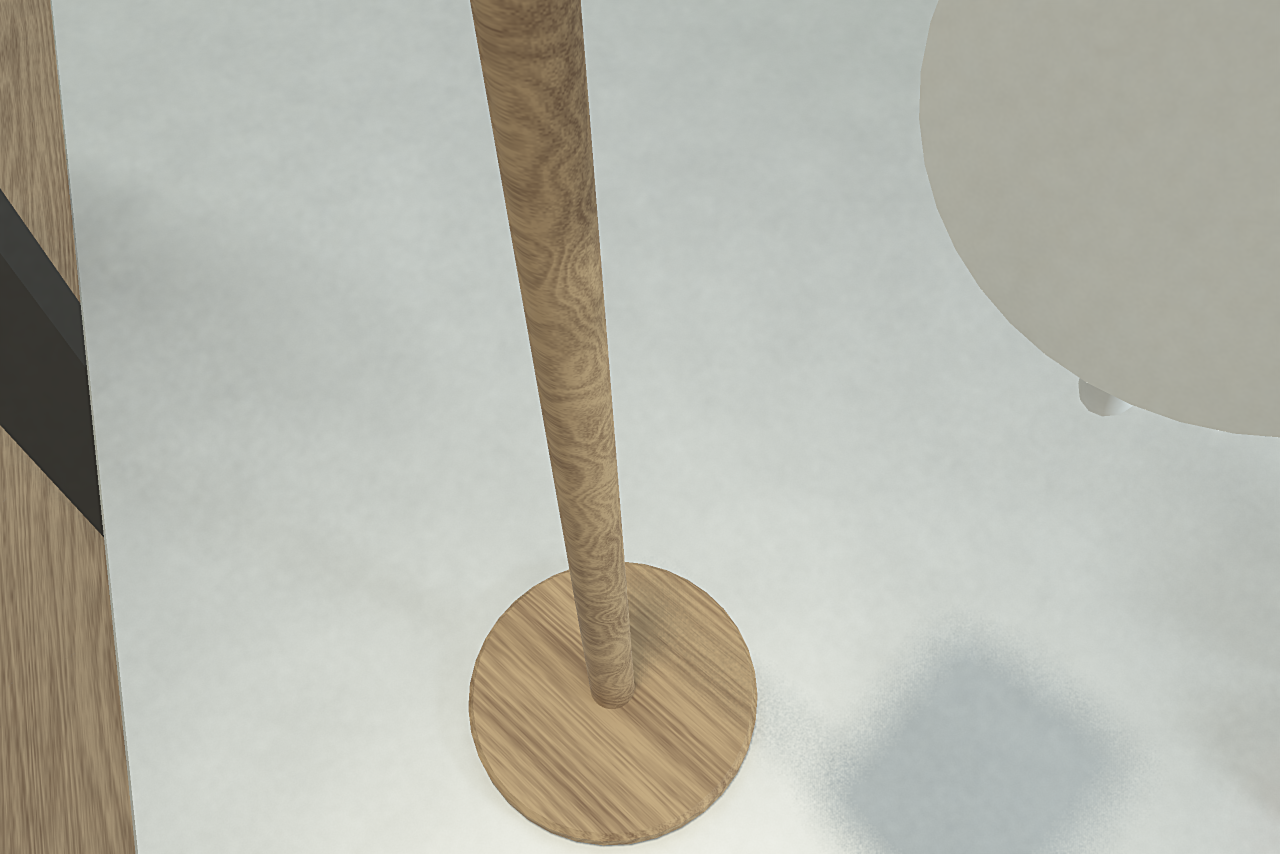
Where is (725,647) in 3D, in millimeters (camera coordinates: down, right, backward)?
(120, 47, -549)

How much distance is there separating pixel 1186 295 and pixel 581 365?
0.605ft

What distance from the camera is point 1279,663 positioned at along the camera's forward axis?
0.550 metres

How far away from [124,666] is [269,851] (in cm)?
14.3

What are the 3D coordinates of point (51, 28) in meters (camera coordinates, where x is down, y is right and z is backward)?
(-0.842, -1.243, -2.129)

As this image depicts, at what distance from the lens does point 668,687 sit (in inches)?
21.11

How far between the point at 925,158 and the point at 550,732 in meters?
0.426

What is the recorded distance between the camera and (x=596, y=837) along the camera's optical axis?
49.4cm

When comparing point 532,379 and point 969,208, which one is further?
point 532,379

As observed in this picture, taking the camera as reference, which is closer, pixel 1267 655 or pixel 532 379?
pixel 1267 655

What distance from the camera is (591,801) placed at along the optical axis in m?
0.503

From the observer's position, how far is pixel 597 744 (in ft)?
1.704

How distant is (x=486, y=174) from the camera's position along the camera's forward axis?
2.632 feet

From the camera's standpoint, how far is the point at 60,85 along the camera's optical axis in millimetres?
885

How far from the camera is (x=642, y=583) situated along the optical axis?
1.878ft

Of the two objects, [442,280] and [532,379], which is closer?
[532,379]

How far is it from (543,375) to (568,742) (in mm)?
278
